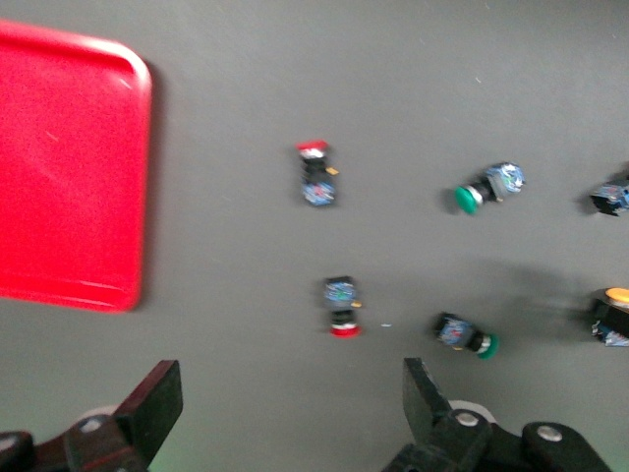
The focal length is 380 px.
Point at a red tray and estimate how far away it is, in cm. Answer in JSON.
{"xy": [75, 90], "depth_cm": 46.1}
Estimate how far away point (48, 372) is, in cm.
55.3
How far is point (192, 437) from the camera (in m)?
0.580
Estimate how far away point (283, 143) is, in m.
0.482
